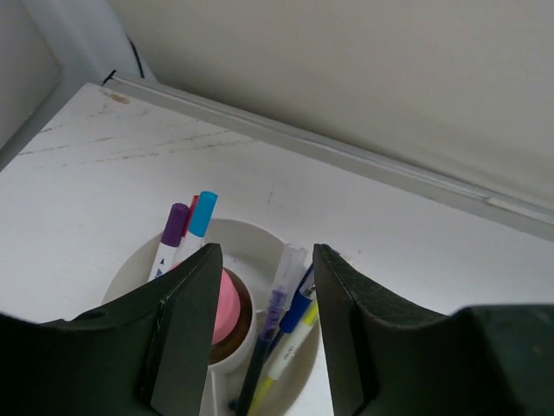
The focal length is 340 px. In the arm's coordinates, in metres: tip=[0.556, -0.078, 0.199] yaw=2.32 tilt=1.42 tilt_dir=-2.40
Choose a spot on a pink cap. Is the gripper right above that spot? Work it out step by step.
Pink cap: at (230, 304)
Where the gripper would land: (267, 300)
Gap right in the image: about -0.018 m
Gap up in the image: about -0.015 m
Image right, in the arm's axes = (cos(yaw), sin(yaw)) = (cos(2.32), sin(2.32)) = (-0.681, 0.732)
Image up, in the arm's axes = (-sin(yaw), cos(yaw)) = (-0.732, -0.681)
Move = gap right * image right + gap up * image up = -0.018 * (-0.681, 0.732) + (-0.015) * (-0.732, -0.681) = (0.023, -0.003) m
Target = tip + move = (0.556, -0.078) + (0.023, -0.003) = (0.579, -0.081) m
Distance to move = sqrt(0.023^2 + (-0.003)^2) = 0.023 m
Lined up (within 0.02 m)? 0.023 >= 0.02, so no
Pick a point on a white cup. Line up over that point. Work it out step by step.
White cup: at (251, 232)
Where the gripper would land: (267, 300)
Gap right in the image: about -0.013 m
Gap up in the image: about 0.054 m
Image right, in the arm's axes = (cos(yaw), sin(yaw)) = (cos(2.32), sin(2.32)) = (-0.681, 0.732)
Image up, in the arm's axes = (-sin(yaw), cos(yaw)) = (-0.732, -0.681)
Move = gap right * image right + gap up * image up = -0.013 * (-0.681, 0.732) + 0.054 * (-0.732, -0.681) = (-0.031, -0.046) m
Target = tip + move = (0.556, -0.078) + (-0.031, -0.046) = (0.525, -0.124) m
Distance to move = sqrt((-0.031)^2 + (-0.046)^2) = 0.055 m
Lined up before the move (within 0.02 m)? 0.055 >= 0.02, so no
